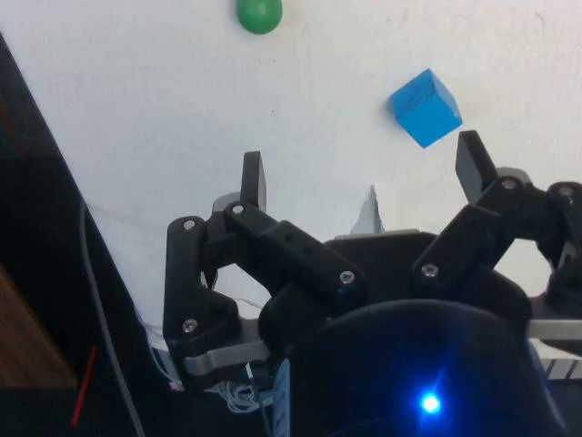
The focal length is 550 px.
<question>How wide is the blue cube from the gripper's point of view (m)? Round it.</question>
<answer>Something like 0.06 m.</answer>
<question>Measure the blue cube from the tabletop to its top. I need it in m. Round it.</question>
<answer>Its top is 0.05 m up.</answer>
